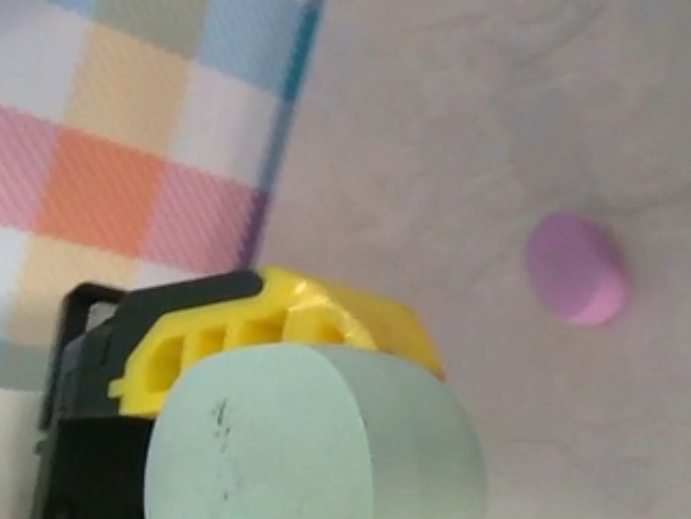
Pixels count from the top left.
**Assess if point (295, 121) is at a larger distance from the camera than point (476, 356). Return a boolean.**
True

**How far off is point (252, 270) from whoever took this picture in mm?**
157 mm.

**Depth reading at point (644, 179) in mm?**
401 mm.

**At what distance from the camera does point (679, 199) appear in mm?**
381 mm.

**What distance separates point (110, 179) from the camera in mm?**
715 mm.

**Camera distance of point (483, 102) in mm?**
519 mm.

